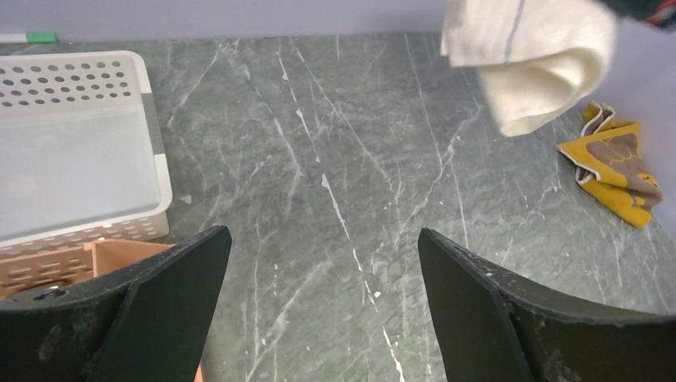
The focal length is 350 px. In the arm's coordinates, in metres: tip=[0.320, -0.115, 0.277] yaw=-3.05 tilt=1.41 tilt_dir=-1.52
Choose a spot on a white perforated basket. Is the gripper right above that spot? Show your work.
White perforated basket: at (72, 151)
Going straight down, the gripper lands at: (266, 326)
Error right in the image ~ -0.249 m
Error up in the image ~ 0.178 m
Image right, in the arm's axes = (cos(yaw), sin(yaw)) = (cos(-3.05), sin(-3.05)) = (-0.996, -0.091)
Image up, in the arm's axes = (-sin(yaw), cos(yaw)) = (0.091, -0.996)
Move = error right * image right + error up * image up = -0.249 * (-0.996, -0.091) + 0.178 * (0.091, -0.996) = (0.264, -0.155) m
Goal = tip + move = (0.320, -0.115) + (0.264, -0.155) = (0.584, -0.270) m
Length of the move = sqrt(0.264**2 + (-0.155)**2) = 0.306 m
Lined up (within 0.02 m)? 0.306 >= 0.02, so no
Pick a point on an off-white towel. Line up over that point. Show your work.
Off-white towel: at (534, 60)
Going straight down, the gripper lands at: (266, 326)
Error right in the image ~ 0.200 m
Error up in the image ~ 0.210 m
Image right, in the arm's axes = (cos(yaw), sin(yaw)) = (cos(-3.05), sin(-3.05)) = (-0.996, -0.091)
Image up, in the arm's axes = (-sin(yaw), cos(yaw)) = (0.091, -0.996)
Move = error right * image right + error up * image up = 0.200 * (-0.996, -0.091) + 0.210 * (0.091, -0.996) = (-0.180, -0.227) m
Goal = tip + move = (0.320, -0.115) + (-0.180, -0.227) = (0.140, -0.342) m
Length of the move = sqrt((-0.180)**2 + (-0.227)**2) = 0.290 m
Lined up before moving (within 0.02 m)? 0.290 >= 0.02, so no
